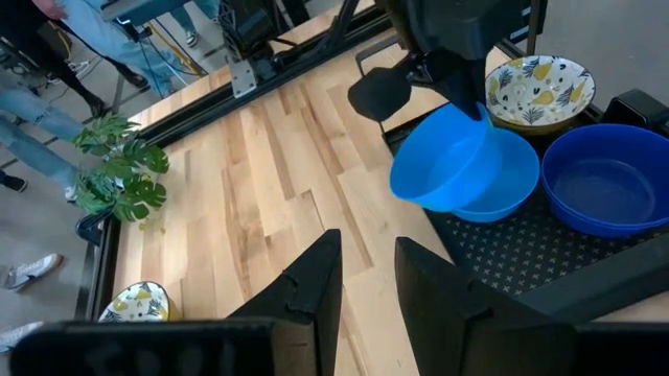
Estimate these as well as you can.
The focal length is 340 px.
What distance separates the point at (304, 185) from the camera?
52.0 cm
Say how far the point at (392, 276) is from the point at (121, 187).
46.9 cm
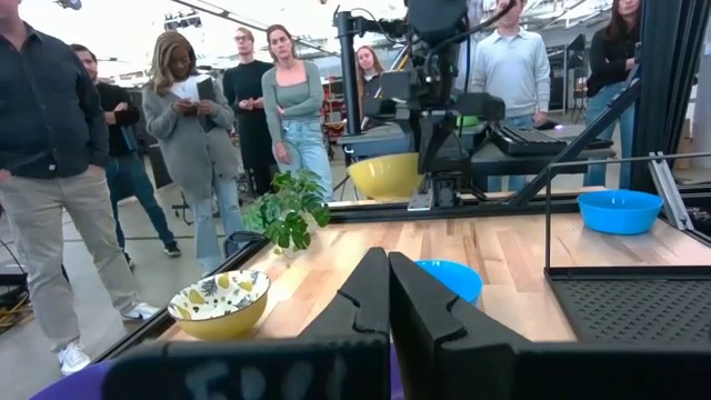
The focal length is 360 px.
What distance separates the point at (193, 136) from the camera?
222.9 cm
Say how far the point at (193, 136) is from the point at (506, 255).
215.0 cm
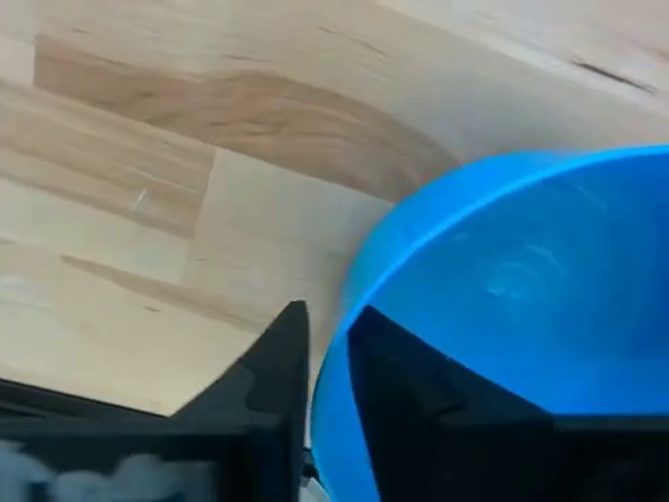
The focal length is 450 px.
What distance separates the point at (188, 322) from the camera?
13.8 cm
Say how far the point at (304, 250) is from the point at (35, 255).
7.8 cm
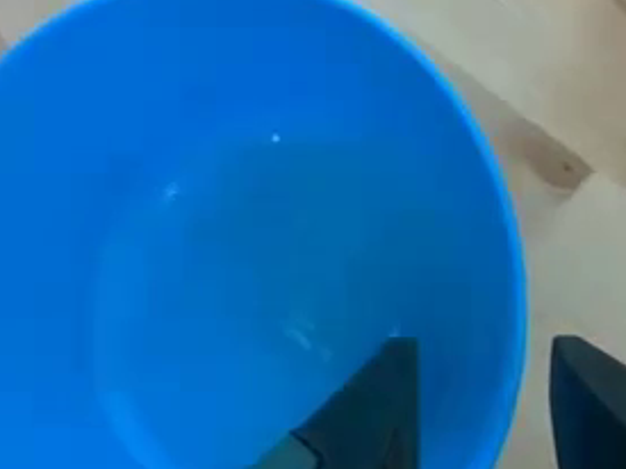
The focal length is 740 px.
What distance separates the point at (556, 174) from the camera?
15.5 cm
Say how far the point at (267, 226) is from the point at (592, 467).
10.5 cm
